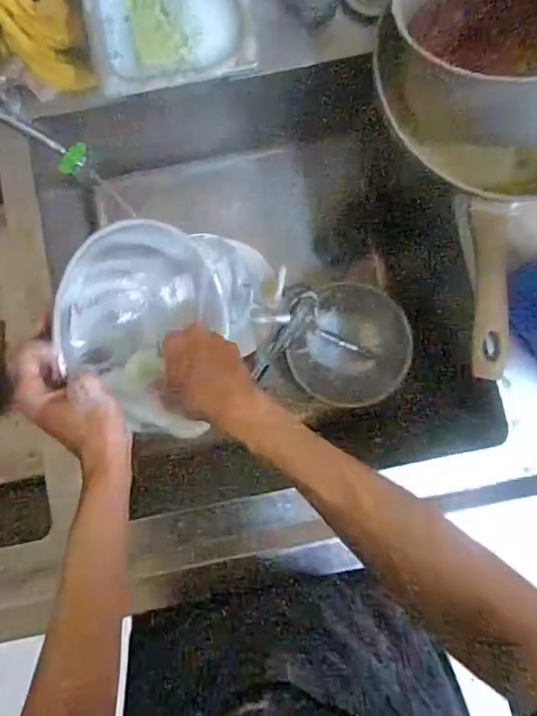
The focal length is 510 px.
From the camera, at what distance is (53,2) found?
1.695 ft

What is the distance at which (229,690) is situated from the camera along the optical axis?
0.474 meters

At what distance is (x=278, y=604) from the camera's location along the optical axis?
0.570 m

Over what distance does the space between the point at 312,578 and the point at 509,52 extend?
24.51 inches

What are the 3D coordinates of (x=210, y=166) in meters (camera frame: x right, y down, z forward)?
(-0.106, -0.349, 0.872)

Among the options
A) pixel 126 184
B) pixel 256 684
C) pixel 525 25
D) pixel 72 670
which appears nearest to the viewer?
pixel 72 670

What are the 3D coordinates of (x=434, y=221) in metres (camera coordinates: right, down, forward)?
(0.244, -0.209, 0.760)

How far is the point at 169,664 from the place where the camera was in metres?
0.500

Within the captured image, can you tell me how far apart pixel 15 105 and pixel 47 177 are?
212 millimetres

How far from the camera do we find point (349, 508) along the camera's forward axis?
0.412 metres

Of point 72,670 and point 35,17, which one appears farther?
point 35,17

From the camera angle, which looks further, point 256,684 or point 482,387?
point 482,387

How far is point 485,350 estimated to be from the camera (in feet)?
1.742

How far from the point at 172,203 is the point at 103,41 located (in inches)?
15.93

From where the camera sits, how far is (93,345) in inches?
20.67

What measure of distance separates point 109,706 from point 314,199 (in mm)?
728

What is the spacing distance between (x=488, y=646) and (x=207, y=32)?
0.573m

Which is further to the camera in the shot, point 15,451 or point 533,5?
point 15,451

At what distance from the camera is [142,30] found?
1.628 ft

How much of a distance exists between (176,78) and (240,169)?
0.392 metres

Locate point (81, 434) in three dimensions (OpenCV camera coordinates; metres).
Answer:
(-0.144, 0.054, 0.396)

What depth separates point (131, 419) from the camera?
465mm

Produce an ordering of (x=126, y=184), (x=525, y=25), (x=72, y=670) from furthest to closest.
(x=126, y=184) > (x=525, y=25) > (x=72, y=670)
